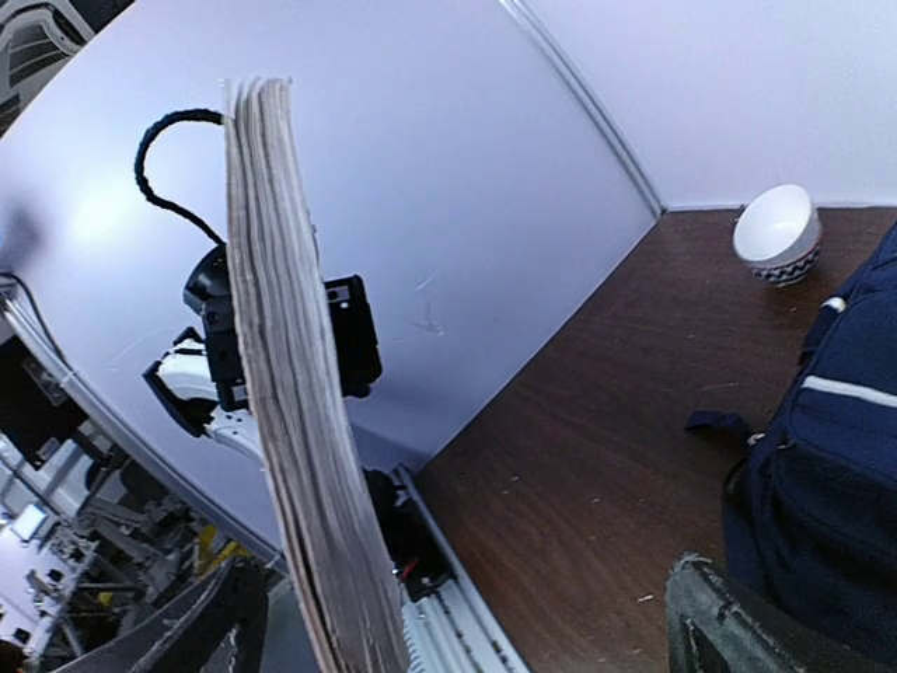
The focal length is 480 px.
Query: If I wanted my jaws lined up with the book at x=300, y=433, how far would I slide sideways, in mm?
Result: left: 41 mm
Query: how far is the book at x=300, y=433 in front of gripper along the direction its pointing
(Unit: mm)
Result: 33 mm
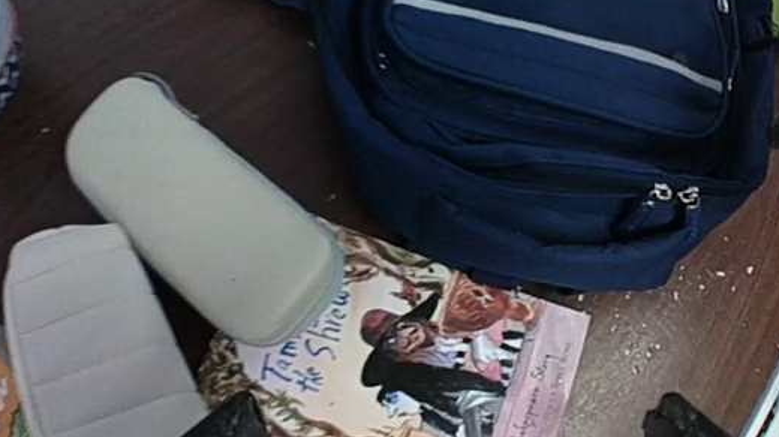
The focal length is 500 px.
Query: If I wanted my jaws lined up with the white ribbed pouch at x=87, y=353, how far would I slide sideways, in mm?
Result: left: 166 mm
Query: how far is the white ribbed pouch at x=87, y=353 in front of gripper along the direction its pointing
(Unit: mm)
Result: 62 mm
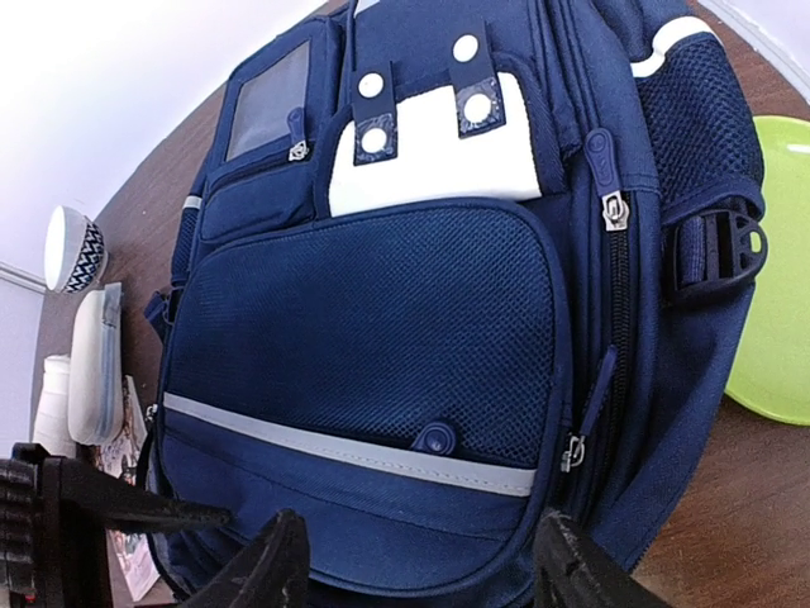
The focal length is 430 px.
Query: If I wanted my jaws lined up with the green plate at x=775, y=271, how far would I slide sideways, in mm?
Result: right: 166 mm
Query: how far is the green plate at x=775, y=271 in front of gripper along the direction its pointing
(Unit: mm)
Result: 80 mm
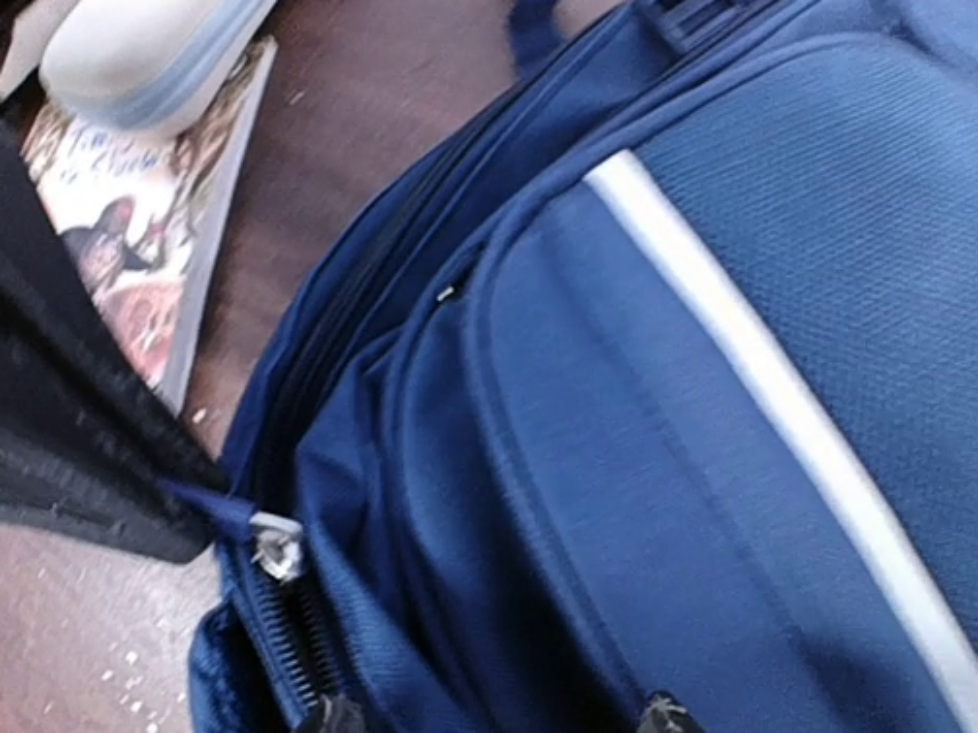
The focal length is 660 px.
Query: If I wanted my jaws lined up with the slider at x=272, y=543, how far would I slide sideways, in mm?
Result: left: 41 mm
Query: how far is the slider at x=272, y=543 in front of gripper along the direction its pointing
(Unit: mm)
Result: 29 mm
